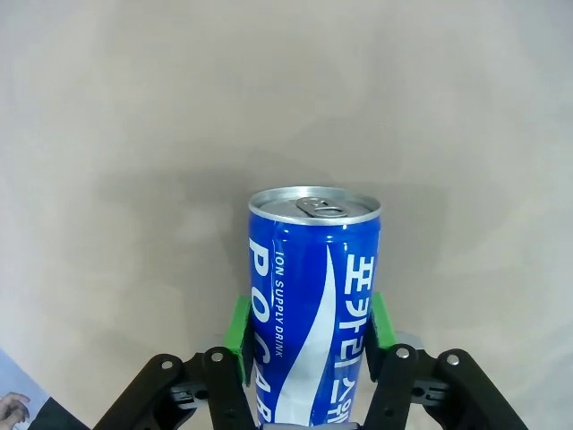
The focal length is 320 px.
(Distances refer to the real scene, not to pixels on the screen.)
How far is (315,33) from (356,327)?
0.125m

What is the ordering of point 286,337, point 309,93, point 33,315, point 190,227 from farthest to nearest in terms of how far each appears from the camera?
point 33,315 > point 190,227 > point 309,93 > point 286,337

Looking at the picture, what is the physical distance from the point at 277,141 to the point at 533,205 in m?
0.144

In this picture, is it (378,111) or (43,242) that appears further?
(43,242)

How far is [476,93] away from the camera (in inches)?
5.10

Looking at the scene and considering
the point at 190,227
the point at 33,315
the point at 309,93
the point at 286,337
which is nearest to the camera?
the point at 286,337

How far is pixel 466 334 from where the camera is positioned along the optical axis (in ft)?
0.557

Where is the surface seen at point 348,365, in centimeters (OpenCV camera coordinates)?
(2.5, 5.8, 12.0)

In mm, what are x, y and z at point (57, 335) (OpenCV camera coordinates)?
(-175, 88, 195)

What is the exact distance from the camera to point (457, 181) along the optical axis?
0.471ft

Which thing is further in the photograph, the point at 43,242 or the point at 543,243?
the point at 43,242

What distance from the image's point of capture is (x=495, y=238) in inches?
5.94

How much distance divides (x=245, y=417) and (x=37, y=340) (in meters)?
0.240

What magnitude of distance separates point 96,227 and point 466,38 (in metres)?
0.220

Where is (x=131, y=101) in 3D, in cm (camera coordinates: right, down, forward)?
(-7.7, -5.9, 14.2)

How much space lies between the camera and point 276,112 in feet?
0.460

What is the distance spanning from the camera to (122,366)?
197mm

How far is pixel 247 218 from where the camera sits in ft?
0.513

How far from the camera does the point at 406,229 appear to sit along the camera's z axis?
15.3 cm

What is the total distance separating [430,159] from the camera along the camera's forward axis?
0.142 metres

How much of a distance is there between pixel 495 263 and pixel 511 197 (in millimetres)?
38

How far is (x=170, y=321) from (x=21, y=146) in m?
0.147

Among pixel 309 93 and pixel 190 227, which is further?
pixel 190 227
